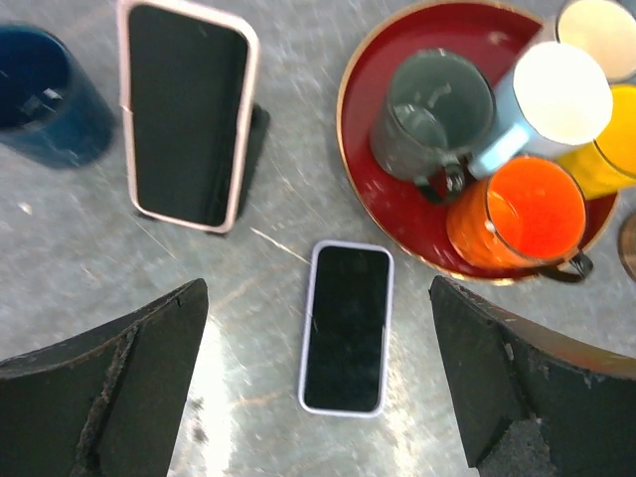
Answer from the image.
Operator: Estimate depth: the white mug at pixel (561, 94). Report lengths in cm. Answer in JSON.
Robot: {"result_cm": 29.6}
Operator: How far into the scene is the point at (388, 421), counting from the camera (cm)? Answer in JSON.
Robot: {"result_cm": 34.8}
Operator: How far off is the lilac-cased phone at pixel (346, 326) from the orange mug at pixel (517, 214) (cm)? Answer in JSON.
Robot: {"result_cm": 20.1}
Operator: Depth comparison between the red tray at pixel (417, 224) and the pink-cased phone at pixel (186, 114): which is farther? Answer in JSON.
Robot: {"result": "red tray"}
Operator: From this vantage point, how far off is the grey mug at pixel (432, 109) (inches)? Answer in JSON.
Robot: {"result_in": 14.8}
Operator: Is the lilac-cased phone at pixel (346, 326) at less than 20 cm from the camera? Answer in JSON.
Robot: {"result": false}
